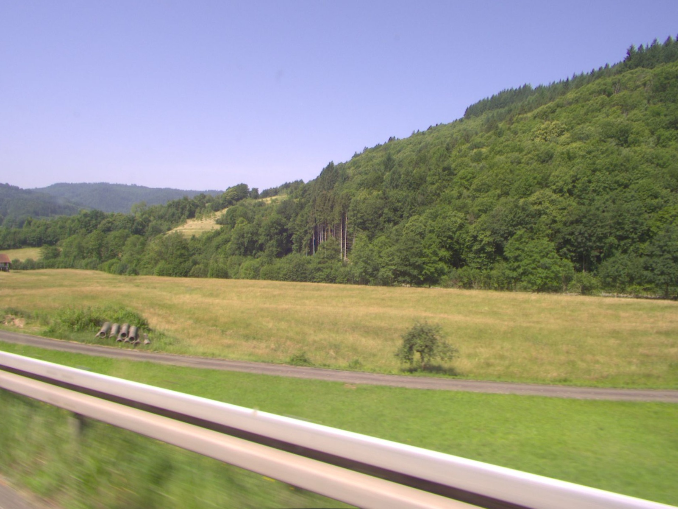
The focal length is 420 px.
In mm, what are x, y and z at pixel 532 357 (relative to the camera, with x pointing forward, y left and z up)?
(43439, -19602, -10098)

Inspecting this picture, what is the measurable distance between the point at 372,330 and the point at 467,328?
476 inches

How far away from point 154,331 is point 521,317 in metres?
54.7

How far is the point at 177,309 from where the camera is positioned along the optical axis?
6944 cm

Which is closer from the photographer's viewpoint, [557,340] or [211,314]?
[557,340]

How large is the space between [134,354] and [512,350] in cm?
3780

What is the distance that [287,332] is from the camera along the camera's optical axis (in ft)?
178

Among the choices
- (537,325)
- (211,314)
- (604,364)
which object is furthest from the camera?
(211,314)

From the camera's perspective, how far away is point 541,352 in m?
44.2

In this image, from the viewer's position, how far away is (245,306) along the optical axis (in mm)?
73060

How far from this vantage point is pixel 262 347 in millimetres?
45362

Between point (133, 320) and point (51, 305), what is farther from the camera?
point (51, 305)

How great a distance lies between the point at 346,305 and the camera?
7874 centimetres

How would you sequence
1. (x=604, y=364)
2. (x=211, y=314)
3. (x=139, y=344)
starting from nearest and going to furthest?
(x=139, y=344) → (x=604, y=364) → (x=211, y=314)

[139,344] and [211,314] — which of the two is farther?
[211,314]

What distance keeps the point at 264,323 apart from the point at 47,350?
27.6 metres

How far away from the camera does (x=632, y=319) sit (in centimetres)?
6544

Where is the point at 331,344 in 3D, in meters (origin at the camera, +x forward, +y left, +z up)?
(49.22, 1.01, -10.25)

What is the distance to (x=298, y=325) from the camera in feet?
185

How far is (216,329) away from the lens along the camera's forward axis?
54746 millimetres

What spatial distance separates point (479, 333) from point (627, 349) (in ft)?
48.3

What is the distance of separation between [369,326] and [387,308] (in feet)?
62.4

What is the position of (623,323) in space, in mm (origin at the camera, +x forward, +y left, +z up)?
(61091, -40202, -9418)
